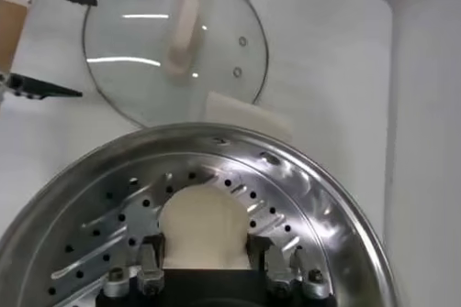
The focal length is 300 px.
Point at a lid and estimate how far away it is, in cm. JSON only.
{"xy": [173, 49], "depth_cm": 38.8}
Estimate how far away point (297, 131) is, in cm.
47.3
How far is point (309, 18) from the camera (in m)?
0.509
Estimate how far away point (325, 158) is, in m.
0.475
